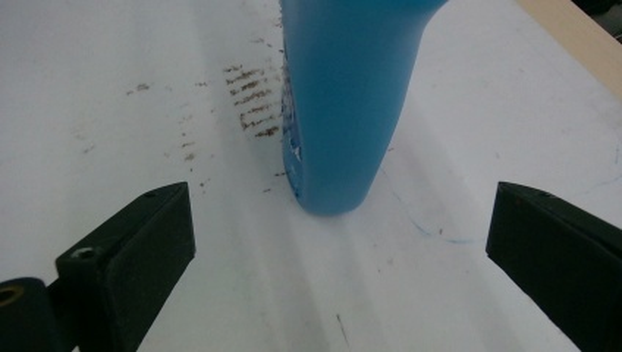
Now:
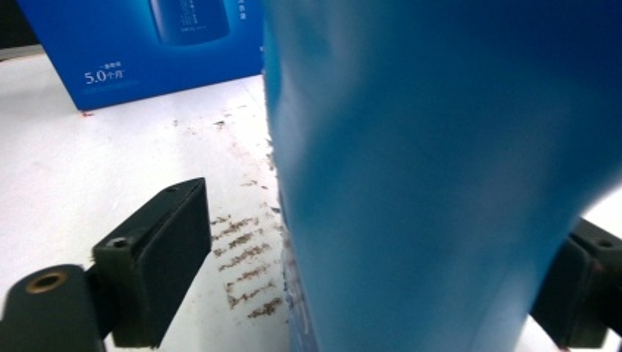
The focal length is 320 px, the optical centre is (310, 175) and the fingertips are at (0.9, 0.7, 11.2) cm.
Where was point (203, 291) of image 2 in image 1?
[223, 117]
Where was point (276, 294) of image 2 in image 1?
[275, 123]
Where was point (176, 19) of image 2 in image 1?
out of view
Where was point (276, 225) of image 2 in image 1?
[277, 76]
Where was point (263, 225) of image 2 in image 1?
[267, 75]
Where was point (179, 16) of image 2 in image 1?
out of view
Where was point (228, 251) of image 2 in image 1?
[240, 92]
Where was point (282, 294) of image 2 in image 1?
[279, 124]
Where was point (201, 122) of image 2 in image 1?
out of view
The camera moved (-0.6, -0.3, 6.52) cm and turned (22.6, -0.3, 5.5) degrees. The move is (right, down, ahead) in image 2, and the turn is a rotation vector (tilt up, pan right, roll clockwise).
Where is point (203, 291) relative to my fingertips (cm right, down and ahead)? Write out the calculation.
Match in image 1: (223, 117)
Lens distortion: small
Without the rotation = (223, 117) rotated by (-22.6, 0.3, -5.5) degrees = (225, 253)
Shift in y = 253 - 291 = -38 px
Pixels from centre = 253 - 175 = 78 px
Depth = (focal length * move down - pixels from centre * move ahead) / shift = (320 * (-0.3) - 78 * 6.52) / (-38) = (-96 - 508.56) / (-38) = -604.56 / (-38) = 15.9 cm
Right of the camera = (x - centre x) * depth / focal length = (203 - 310) * 15.9 / 320 = -5.3 cm
Down from the camera = (y - centre y) * depth / focal length = (291 - 175) * 15.9 / 320 = 5.8 cm
From the fingertips = (right, down, depth) - fingertips = (-5.3, 5.8, 15.9) - (0.9, 0.7, 11.2) = (-6.2, 5.1, 4.7) cm
Would the fingertips close on that exact spot? no
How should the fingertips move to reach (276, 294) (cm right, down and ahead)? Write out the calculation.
Match in image 1: (275, 123)
Lens distortion: small
Without the rotation = (275, 123) rotated by (-22.6, 0.3, -5.5) degrees = (277, 254)
Shift in y = 254 - 294 = -40 px
Pixels from centre = 254 - 175 = 79 px
Depth = (focal length * move down - pixels from centre * move ahead) / shift = (320 * (-0.3) - 79 * 6.52) / (-40) = (-96 - 515.08) / (-40) = -611.08 / (-40) = 15.3 cm
Right of the camera = (x - centre x) * depth / focal length = (276 - 310) * 15.3 / 320 = -1.6 cm
Down from the camera = (y - centre y) * depth / focal length = (294 - 175) * 15.3 / 320 = 5.7 cm
From the fingertips = (right, down, depth) - fingertips = (-1.6, 5.7, 15.3) - (0.9, 0.7, 11.2) = (-2.5, 5.0, 4.1) cm
Would the fingertips close on that exact spot? no
